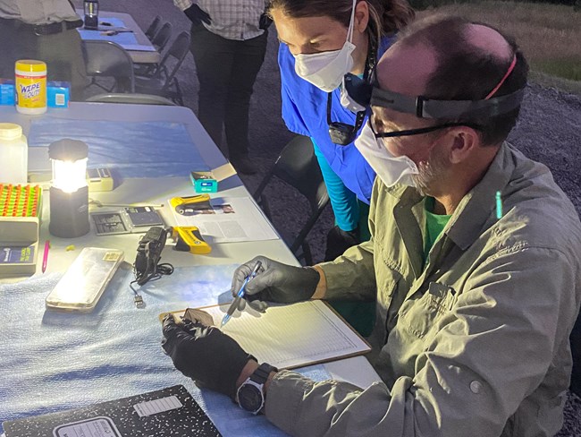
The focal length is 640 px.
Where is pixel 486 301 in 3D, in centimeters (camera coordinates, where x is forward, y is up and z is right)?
(103, -13, 32)

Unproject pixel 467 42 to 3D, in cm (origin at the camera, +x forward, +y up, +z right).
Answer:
(110, 30, 30)

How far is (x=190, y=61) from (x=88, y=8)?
92.3 inches

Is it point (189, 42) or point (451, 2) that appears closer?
point (451, 2)

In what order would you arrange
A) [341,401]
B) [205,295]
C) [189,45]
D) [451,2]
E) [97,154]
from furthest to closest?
[189,45] → [451,2] → [97,154] → [205,295] → [341,401]

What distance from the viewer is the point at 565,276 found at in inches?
40.9

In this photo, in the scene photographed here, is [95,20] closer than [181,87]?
Yes

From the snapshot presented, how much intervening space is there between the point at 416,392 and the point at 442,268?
0.96ft

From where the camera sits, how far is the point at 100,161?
79.9 inches

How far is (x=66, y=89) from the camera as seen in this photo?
7.92 ft

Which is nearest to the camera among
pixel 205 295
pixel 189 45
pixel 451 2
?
pixel 205 295

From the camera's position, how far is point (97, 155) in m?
2.07

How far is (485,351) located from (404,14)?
1.03 m

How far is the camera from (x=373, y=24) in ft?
5.50

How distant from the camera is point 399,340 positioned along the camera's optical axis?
1295mm

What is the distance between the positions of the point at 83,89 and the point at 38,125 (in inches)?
48.8

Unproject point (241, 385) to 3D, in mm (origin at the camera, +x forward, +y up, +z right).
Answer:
(1069, -277, -81)

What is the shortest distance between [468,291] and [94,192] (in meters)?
1.14

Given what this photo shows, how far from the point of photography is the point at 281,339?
125cm

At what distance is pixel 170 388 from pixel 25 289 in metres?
0.43

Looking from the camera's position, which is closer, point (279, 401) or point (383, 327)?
point (279, 401)

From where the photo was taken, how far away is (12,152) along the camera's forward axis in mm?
1732

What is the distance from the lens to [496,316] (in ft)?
3.31
